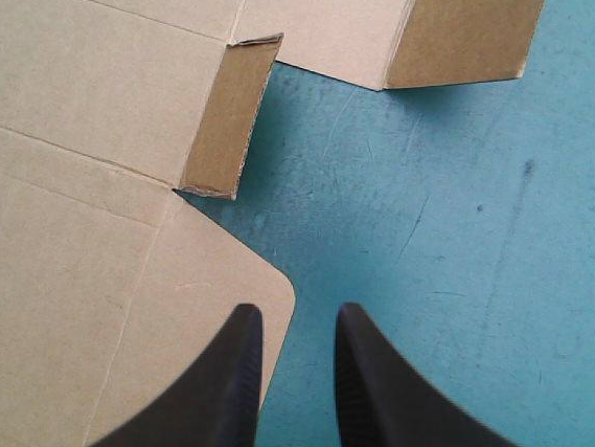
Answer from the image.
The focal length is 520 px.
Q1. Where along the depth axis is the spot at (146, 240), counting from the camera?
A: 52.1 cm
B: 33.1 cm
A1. B

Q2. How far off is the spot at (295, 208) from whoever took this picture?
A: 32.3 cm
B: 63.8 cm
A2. A

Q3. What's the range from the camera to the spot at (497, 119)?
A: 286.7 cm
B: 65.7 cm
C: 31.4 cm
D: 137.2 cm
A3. C

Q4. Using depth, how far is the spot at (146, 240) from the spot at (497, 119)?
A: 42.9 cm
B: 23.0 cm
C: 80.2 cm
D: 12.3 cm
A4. B

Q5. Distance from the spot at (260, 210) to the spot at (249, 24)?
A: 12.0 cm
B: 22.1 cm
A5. A

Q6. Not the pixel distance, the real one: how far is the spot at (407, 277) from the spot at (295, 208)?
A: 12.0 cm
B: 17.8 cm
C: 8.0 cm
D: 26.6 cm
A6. C

